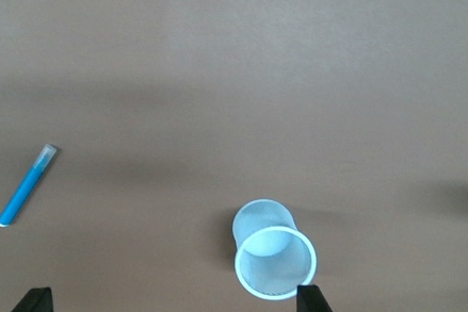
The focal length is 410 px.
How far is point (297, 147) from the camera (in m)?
0.53
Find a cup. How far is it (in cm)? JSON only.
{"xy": [275, 263], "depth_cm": 52.8}
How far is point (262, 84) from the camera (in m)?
0.51
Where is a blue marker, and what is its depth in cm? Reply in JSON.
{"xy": [47, 152], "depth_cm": 53.3}
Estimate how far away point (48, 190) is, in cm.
55.1
